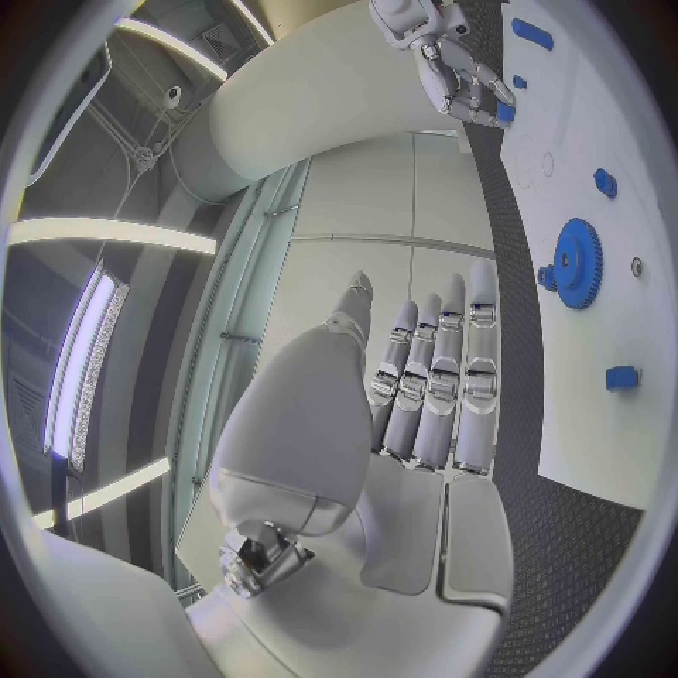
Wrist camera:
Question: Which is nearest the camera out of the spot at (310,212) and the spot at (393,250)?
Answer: The spot at (393,250)

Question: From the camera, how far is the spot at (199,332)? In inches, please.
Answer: 54.4 inches

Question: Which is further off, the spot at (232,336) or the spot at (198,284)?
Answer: The spot at (232,336)

